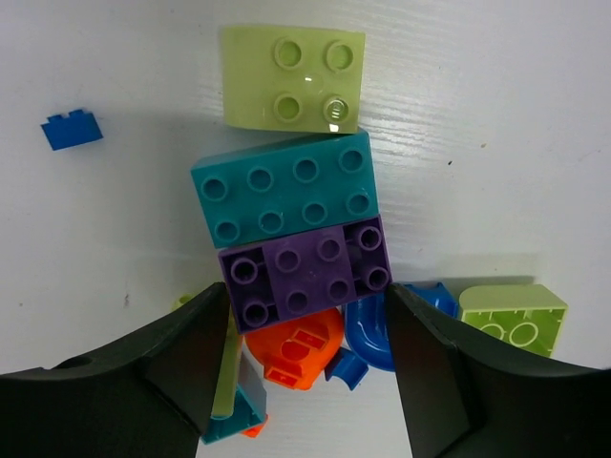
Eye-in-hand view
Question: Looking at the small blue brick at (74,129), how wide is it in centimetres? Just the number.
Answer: 1.1

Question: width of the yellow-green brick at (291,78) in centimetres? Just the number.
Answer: 3.1

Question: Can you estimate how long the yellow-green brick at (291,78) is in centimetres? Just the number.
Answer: 4.5

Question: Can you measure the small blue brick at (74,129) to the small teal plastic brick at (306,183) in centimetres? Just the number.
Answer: 8.5

